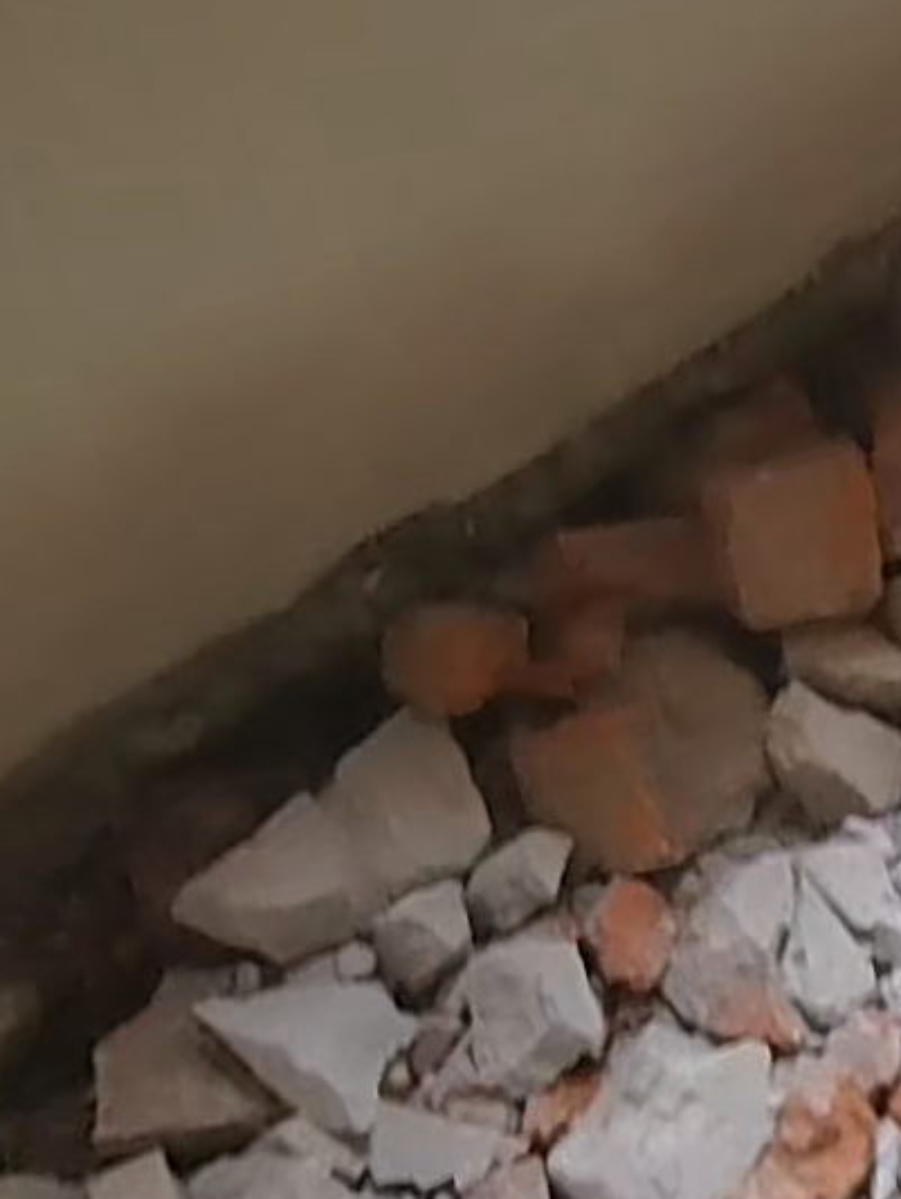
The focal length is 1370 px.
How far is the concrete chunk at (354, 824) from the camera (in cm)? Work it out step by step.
Endpoints: (206, 938), (454, 737)
Physical span ≈ 16.3 cm
Span in pixels = √((454 - 206)² + (938 - 737)²) = 319 px
Depth = focal length · physical span / span in pixels = 1370 · 16.3 / 319 = 70.0 cm
